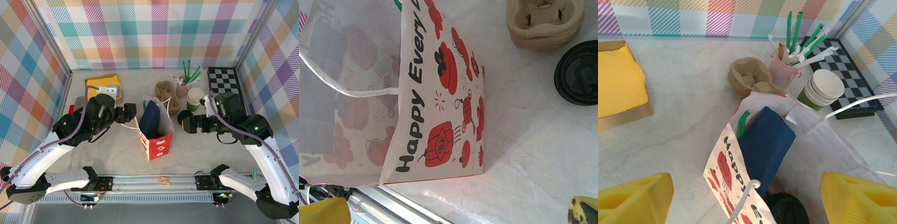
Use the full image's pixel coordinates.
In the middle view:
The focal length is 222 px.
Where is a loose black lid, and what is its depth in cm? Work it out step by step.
Pixel: (591, 72)
Edge pixels: (591, 40), (591, 105)
Apparent size = 105 - 40 = 65 px
Real size ~ 9.1 cm
Depth = focal length * real size / apparent size = 222 * 9.1 / 65 = 31.1 cm
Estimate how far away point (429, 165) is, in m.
0.20
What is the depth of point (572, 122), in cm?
34.8
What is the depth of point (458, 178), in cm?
41.2
